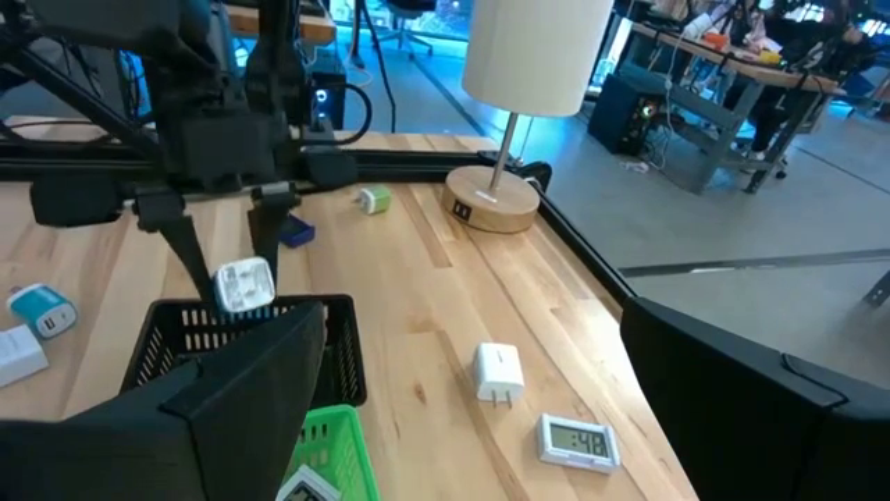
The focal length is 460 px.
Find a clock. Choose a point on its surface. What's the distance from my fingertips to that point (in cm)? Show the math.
Where the fingertips would meet: at (486, 325), depth ≈ 10.9 cm
Clock: at (576, 444), depth ≈ 36.3 cm
Forward = object depth − fingertip depth = 36.3 − 10.9 = 25.4 cm
Right of the fingertips ≈ 9.7 cm
Down from the fingertips ≈ 13.9 cm
Straight-line distance = √(forward² + right² + down²) = √(25.4² + 9.7² + 13.9²) = 30.5 cm
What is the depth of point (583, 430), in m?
0.375
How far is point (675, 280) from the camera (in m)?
2.190
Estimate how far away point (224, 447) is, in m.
0.066
